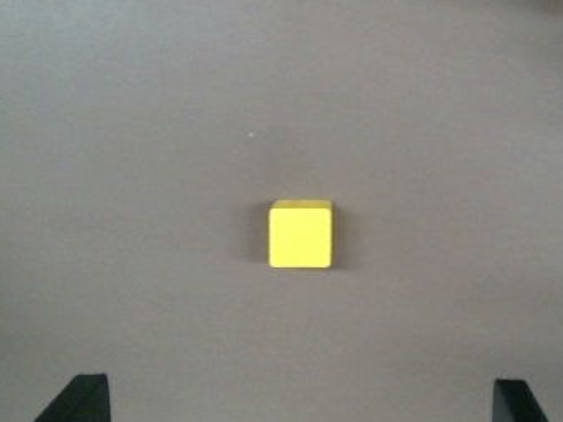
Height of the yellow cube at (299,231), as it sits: 5 cm
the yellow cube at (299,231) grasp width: 5 cm
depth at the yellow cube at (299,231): 53 cm
